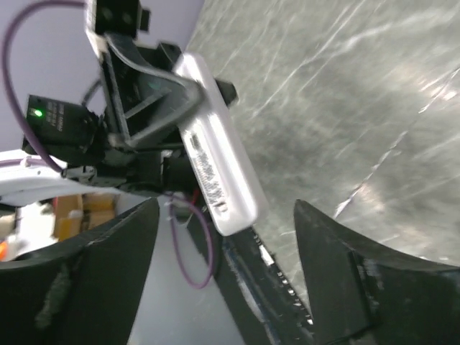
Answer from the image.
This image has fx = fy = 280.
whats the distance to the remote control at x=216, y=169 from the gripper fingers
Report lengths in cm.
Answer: 4.4 centimeters, roughly.
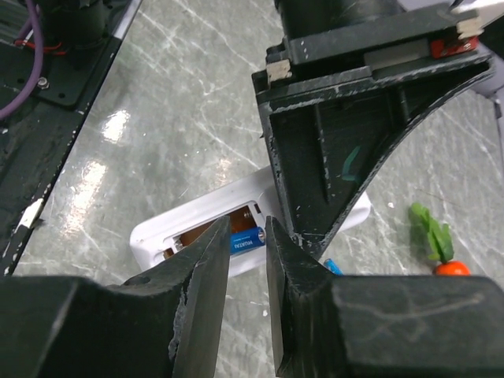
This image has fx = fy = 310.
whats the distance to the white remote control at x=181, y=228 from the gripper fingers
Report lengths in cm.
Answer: 3.9 centimeters, roughly.
